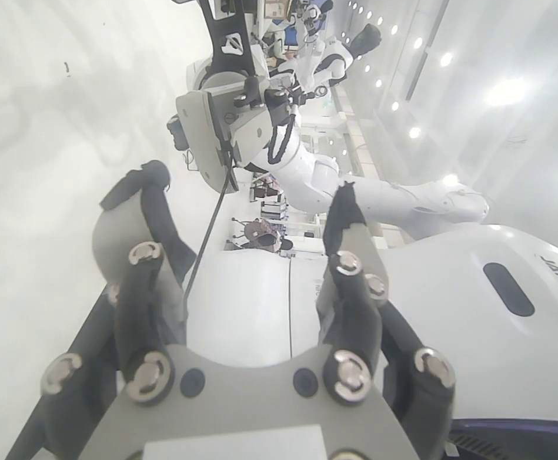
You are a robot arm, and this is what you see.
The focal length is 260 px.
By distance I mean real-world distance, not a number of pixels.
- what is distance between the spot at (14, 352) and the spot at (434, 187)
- The real-world distance between the spot at (14, 352) and the spot at (434, 187) is approximately 24.3 inches.
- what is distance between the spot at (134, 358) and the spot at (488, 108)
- The real-world distance between the spot at (134, 358) and the spot at (488, 108) is approximately 223.2 inches.
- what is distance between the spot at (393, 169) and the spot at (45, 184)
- The real-world distance between the spot at (393, 169) and the spot at (45, 184) is approximately 239.6 inches.
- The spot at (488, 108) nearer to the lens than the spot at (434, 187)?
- No.
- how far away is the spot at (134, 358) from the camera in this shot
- The range from the camera to the spot at (134, 358) is 2.7 inches.
